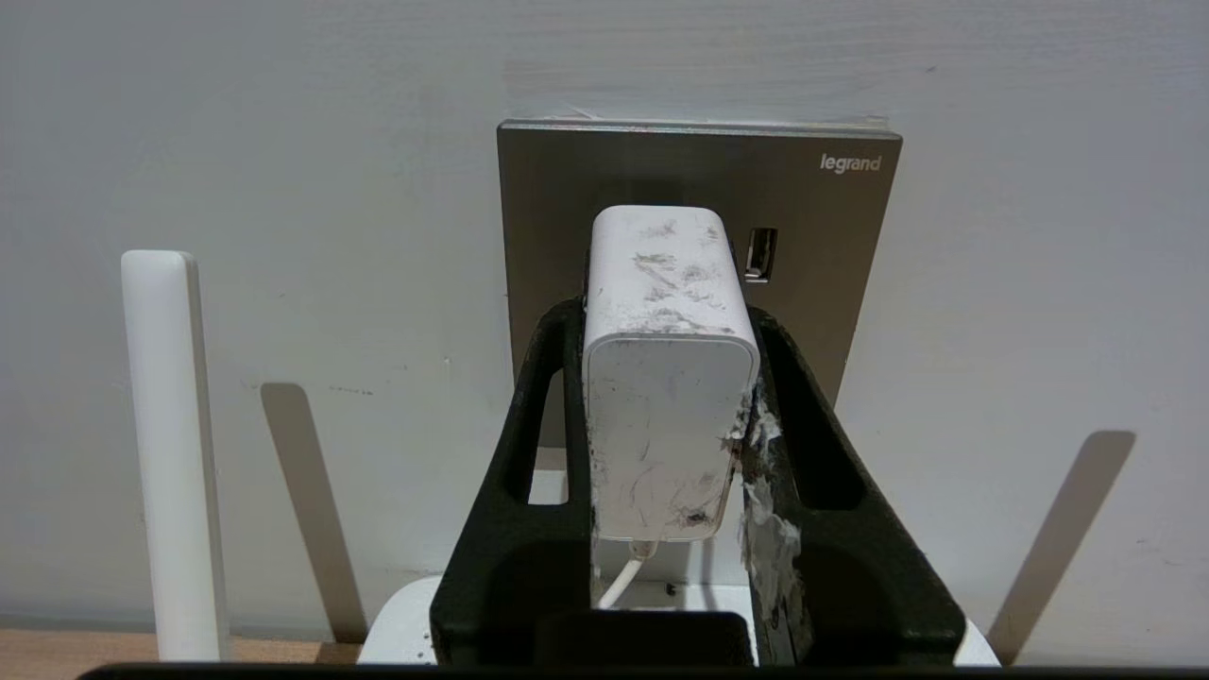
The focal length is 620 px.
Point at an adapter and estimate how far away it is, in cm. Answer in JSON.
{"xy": [665, 378], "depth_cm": 10.1}
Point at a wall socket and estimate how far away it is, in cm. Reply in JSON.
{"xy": [823, 217], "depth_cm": 14.7}
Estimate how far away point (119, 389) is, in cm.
18.7
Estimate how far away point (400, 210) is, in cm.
15.7
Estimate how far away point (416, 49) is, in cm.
14.0
